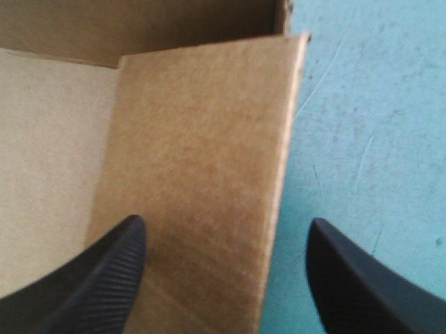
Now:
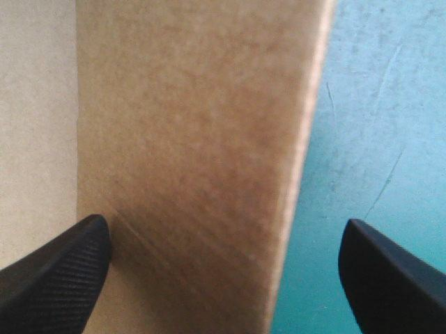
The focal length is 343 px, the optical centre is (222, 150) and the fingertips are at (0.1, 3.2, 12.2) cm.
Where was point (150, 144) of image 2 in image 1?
[166, 194]
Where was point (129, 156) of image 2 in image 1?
[145, 207]
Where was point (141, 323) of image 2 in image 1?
out of view
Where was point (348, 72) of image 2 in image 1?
[331, 157]
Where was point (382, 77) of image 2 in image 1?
[360, 162]
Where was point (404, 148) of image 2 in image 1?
[383, 225]
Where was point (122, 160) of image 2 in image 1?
[136, 212]
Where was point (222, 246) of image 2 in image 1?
[221, 269]
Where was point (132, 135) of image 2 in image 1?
[149, 189]
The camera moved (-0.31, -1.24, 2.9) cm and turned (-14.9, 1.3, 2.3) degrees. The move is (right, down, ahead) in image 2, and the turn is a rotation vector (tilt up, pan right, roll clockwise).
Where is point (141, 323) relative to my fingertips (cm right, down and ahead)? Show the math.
In image 1: out of view, so can't triangulate
Depth by eye: about 11.9 cm
Right of the camera = (x - centre x) * depth / focal length = (141 - 222) * 11.9 / 343 = -2.8 cm
Down from the camera = (y - centre y) * depth / focal length = (323 - 150) * 11.9 / 343 = 6.0 cm
From the fingertips = (right, down, depth) - fingertips = (-2.8, 6.0, 11.9) - (0.1, 3.2, 12.2) = (-2.9, 2.8, -0.3) cm
Would the fingertips close on that exact spot? no
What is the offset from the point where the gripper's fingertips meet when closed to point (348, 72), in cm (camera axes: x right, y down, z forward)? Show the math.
In image 1: (331, 157)
Lens distortion: small
Without the rotation = (331, 157) rotated by (14.9, -1.3, -2.3) degrees = (324, 62)
Shift in x = 324 - 348 = -24 px
Pixels from centre = 324 - 222 = 102 px
Depth = (focal length * move right - pixels from centre * move ahead) / shift = (343 * (-0.31) - 102 * 2.9) / (-24) = (-106.33 - 295.8) / (-24) = -402.13 / (-24) = 16.8 cm
Right of the camera = (x - centre x) * depth / focal length = (348 - 222) * 16.8 / 343 = 6.2 cm
Down from the camera = (y - centre y) * depth / focal length = (72 - 150) * 16.8 / 343 = -3.8 cm
From the fingertips = (right, down, depth) - fingertips = (6.2, -3.8, 16.8) - (0.1, 3.2, 12.2) = (6.1, -7.0, 4.6) cm
Would the fingertips close on that exact spot? no
